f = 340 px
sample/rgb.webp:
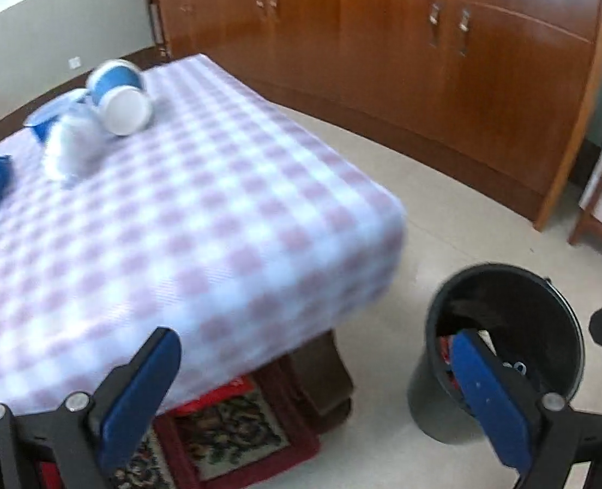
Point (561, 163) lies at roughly 64 cm from the camera.
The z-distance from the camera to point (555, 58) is 51 cm.
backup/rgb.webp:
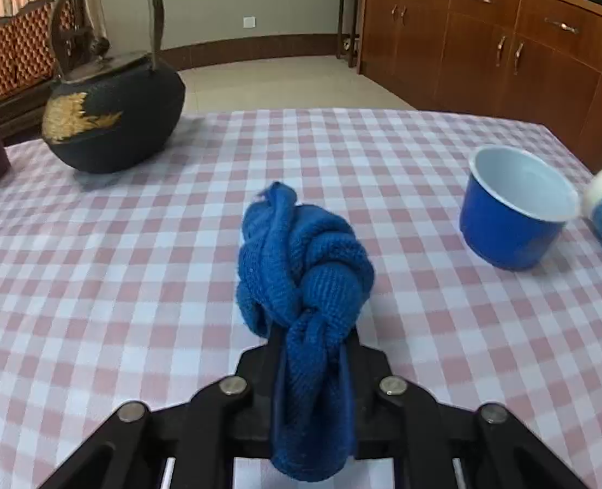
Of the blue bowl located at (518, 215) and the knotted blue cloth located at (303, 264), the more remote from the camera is the blue bowl.
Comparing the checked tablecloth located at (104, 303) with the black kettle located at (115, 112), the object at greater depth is the black kettle.
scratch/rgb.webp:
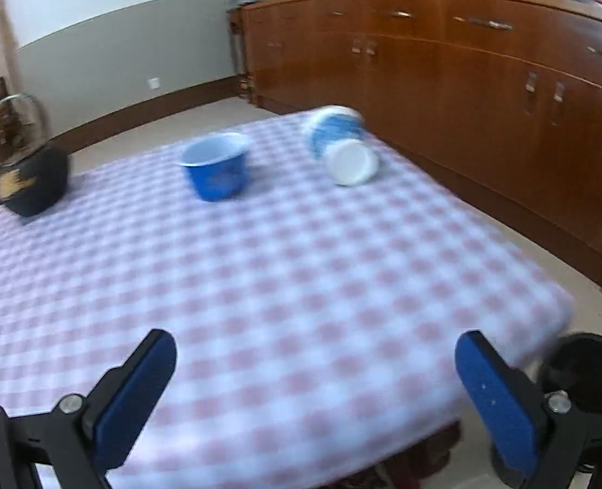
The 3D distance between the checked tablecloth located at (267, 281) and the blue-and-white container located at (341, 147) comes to 16 cm.
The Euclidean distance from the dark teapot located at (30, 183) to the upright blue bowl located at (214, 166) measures 31 cm.
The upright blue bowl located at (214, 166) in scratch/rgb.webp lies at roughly 32 cm from the camera.
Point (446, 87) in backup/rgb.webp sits 126 cm from the camera.
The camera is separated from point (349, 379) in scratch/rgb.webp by 18 cm.
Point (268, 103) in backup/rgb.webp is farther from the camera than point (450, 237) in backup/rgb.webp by 133 cm.
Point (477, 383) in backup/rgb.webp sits 13 cm from the camera.
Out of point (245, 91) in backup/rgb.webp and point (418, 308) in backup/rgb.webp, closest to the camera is point (418, 308) in backup/rgb.webp.
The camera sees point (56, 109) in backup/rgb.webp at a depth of 21 cm.
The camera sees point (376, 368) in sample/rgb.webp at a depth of 58 cm.
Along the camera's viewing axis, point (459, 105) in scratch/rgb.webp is 93 cm out.
